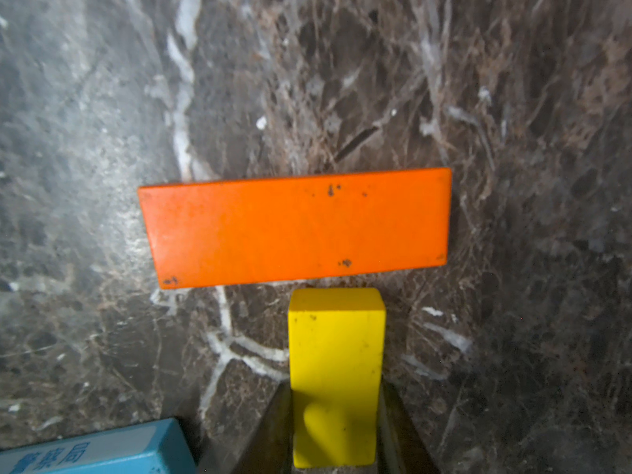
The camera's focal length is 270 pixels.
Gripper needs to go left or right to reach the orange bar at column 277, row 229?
Left, judging by the image.
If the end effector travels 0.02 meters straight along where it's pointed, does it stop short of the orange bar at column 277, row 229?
no
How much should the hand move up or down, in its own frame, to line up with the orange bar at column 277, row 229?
You'd move 0.057 meters up.
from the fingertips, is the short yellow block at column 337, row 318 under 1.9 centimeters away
no
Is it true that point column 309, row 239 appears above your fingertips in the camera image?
Yes.
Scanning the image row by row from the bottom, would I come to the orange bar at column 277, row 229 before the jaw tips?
No.
